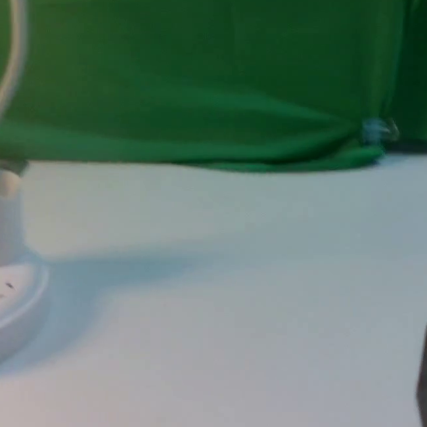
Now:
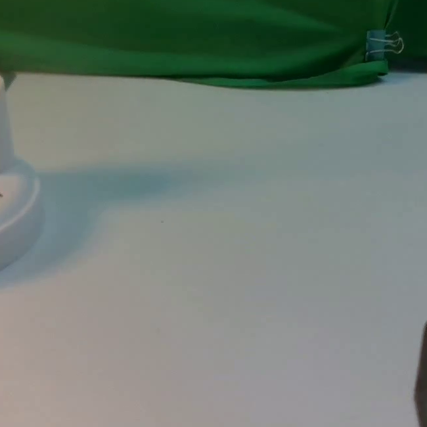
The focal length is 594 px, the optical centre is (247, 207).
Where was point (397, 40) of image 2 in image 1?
[392, 127]
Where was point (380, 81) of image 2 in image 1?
[376, 163]
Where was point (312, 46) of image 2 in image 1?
[310, 132]
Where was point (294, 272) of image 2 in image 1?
[295, 359]
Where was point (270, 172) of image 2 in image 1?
[272, 256]
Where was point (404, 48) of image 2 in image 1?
[399, 134]
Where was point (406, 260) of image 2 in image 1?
[405, 345]
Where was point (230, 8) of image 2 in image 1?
[232, 99]
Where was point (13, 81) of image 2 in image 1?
[26, 169]
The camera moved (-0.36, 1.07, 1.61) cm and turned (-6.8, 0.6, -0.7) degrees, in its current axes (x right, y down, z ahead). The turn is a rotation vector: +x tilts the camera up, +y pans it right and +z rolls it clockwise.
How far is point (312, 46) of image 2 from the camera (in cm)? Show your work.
Same point in image 1: (310, 132)
Lens distortion: small
Without the rotation = (310, 132) rotated by (6.8, -0.6, 0.7) degrees = (306, 60)
Shift in y = 60 - 46 = 14 px
Pixels from centre = 60 - 207 = -147 px
Depth = (focal length × move down - pixels from centre × move ahead) / shift = (594 × 1.07 - (-147) × 1.61) / 14 = (635.58 - (-236.67)) / 14 = 872.25 / 14 = 62.3 cm
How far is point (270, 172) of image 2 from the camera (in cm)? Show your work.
Same point in image 1: (272, 256)
Lens distortion: small
Without the rotation = (272, 256) rotated by (6.8, -0.6, 0.7) degrees = (266, 186)
Shift in y = 186 - 172 = 14 px
Pixels from centre = 186 - 207 = -21 px
Depth = (focal length × move down - pixels from centre × move ahead) / shift = (594 × 1.07 - (-21) × 1.61) / 14 = (635.58 - (-33.81)) / 14 = 669.39 / 14 = 47.8 cm
